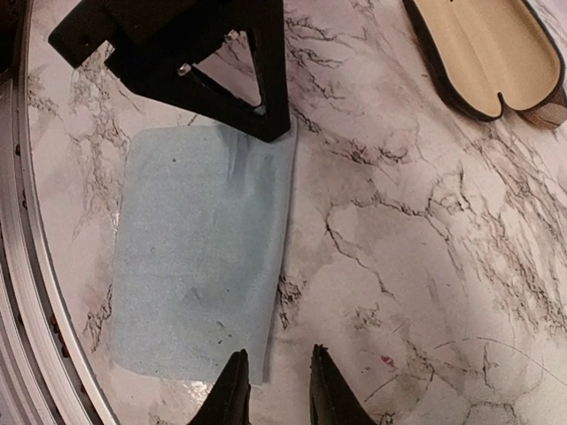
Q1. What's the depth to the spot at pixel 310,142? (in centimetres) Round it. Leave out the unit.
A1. 17

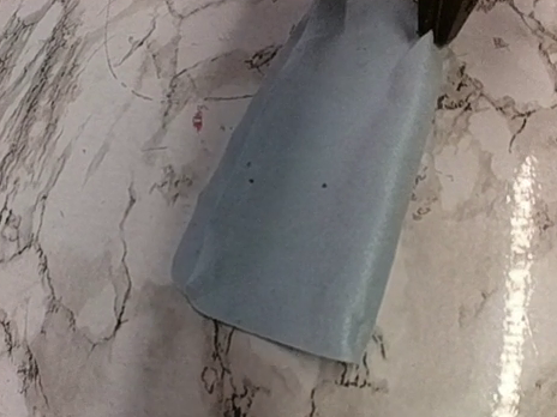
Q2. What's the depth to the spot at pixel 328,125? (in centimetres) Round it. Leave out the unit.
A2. 13

